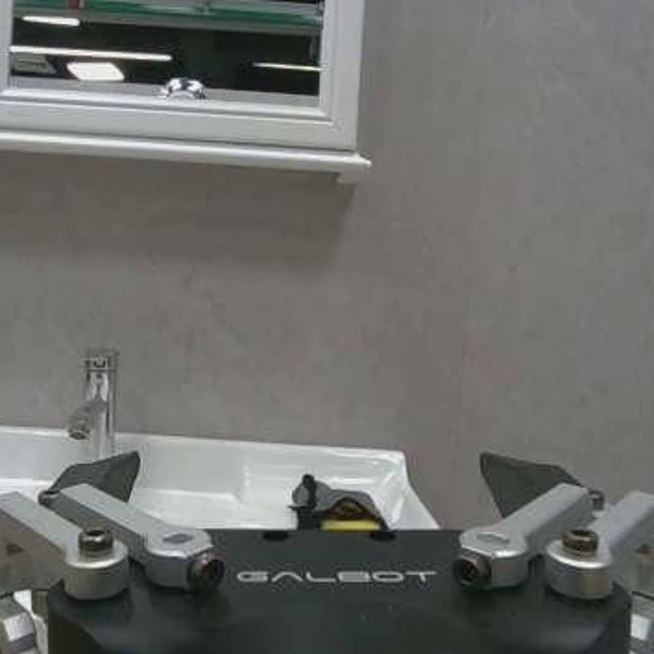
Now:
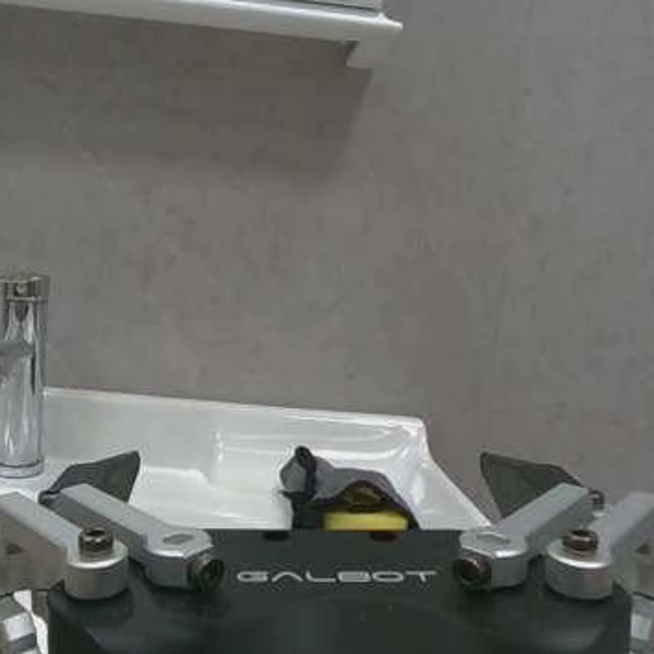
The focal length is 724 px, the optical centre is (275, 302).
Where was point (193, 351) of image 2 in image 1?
[225, 402]
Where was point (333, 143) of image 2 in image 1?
[328, 241]
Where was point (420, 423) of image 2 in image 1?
[401, 455]
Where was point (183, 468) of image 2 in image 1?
[219, 492]
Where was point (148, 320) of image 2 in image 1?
[191, 379]
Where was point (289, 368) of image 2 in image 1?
[299, 414]
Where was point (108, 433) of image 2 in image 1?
[161, 466]
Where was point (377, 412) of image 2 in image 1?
[369, 447]
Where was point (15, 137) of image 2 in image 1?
[89, 245]
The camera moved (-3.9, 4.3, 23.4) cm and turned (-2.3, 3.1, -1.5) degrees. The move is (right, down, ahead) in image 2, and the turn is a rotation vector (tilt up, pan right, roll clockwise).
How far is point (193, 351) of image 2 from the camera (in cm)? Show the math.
Same point in image 1: (225, 402)
Lens distortion: small
Without the rotation = (225, 402) rotated by (2.3, -3.1, 1.5) degrees = (184, 371)
Shift in y = 371 - 351 = 20 px
Pixels from centre = 371 - 302 = 69 px
Depth = (focal length * move down - pixels from centre * move ahead) / shift = (724 * 4.3 - 69 * 23.4) / 20 = (3113.2 - 1614.6) / 20 = 1498.6 / 20 = 74.9 cm
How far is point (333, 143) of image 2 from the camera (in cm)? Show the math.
Same point in image 1: (328, 241)
Lens distortion: small
Without the rotation = (328, 241) rotated by (2.3, -3.1, 1.5) degrees = (291, 213)
Shift in y = 213 - 143 = 70 px
Pixels from centre = 213 - 302 = -89 px
Depth = (focal length * move down - pixels from centre * move ahead) / shift = (724 * 4.3 - (-89) * 23.4) / 70 = (3113.2 - (-2082.6)) / 70 = 5195.8 / 70 = 74.2 cm
